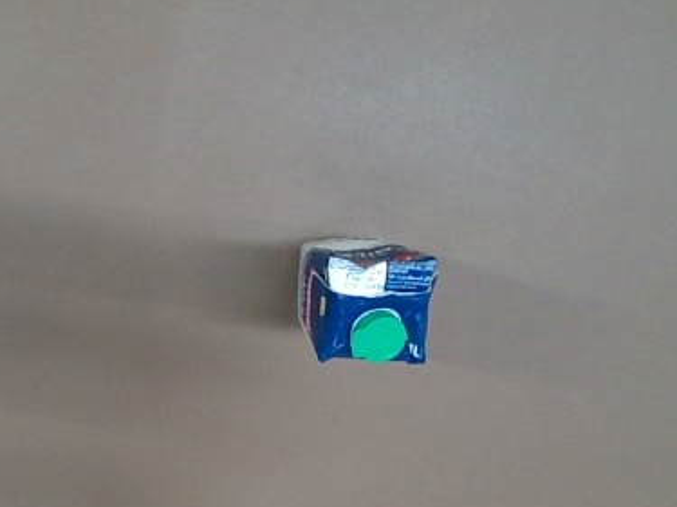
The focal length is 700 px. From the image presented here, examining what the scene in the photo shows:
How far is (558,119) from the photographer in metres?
0.614

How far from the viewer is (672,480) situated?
2.195 feet

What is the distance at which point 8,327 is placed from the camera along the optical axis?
1.961 feet

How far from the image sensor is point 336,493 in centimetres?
64.5

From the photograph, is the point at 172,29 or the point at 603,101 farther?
the point at 603,101

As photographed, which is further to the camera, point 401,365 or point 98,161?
point 401,365

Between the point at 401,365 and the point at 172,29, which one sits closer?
the point at 172,29

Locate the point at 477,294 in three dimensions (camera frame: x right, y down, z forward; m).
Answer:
(0.121, 0.037, 0.629)

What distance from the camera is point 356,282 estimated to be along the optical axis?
1.364ft

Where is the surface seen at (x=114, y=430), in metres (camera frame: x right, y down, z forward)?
(-0.207, 0.163, 0.619)

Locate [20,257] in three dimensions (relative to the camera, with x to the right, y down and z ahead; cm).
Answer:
(-28.0, 0.3, 59.1)

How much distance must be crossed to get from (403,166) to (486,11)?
0.457 ft

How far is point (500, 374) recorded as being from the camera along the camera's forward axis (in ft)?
2.102

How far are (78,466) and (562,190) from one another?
0.500 m

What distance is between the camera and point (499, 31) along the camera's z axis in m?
0.600

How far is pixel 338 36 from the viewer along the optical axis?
590 millimetres

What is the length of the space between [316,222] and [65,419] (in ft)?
0.960

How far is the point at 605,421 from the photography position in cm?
65.5

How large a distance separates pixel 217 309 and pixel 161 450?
14.5 cm

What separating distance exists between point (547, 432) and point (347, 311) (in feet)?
1.076

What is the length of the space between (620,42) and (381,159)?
21.4 centimetres
